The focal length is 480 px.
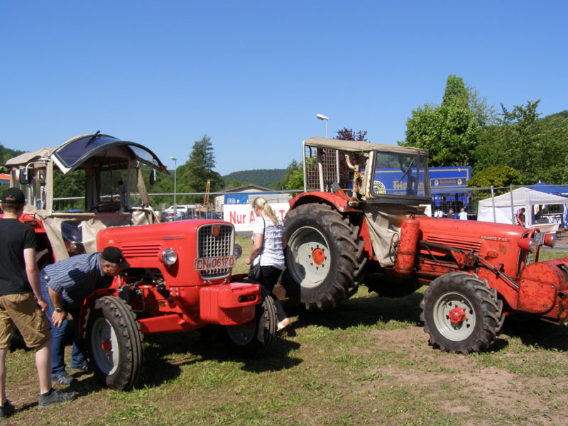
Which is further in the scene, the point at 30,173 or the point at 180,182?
the point at 180,182

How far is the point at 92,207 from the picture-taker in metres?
6.36

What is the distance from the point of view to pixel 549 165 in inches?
1179

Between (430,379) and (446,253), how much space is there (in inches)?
75.3

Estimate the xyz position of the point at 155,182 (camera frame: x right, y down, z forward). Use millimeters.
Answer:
(-1870, -451, 7012)

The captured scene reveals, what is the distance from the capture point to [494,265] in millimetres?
5340

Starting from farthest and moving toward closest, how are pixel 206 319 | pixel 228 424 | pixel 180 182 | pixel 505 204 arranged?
pixel 180 182
pixel 505 204
pixel 206 319
pixel 228 424

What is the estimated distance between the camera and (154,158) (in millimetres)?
6777

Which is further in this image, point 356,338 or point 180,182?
point 180,182

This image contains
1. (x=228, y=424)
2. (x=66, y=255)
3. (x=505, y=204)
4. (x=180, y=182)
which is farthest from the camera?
(x=180, y=182)

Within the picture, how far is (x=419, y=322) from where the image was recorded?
6352 millimetres

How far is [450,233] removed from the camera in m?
5.83

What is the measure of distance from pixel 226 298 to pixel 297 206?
3.03 m

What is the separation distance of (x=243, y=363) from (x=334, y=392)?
1.14m

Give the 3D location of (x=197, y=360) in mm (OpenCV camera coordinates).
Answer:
(-906, 1535, 5008)

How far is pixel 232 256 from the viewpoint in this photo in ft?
15.3

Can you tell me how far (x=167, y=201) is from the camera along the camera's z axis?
690 inches

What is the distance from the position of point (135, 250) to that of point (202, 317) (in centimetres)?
103

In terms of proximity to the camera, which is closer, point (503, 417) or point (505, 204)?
point (503, 417)

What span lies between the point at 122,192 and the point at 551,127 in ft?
109

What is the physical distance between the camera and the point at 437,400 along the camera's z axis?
3.88 meters

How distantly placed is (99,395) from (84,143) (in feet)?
10.1

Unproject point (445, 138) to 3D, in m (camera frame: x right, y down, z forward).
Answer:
(11.23, -5.21, 33.41)
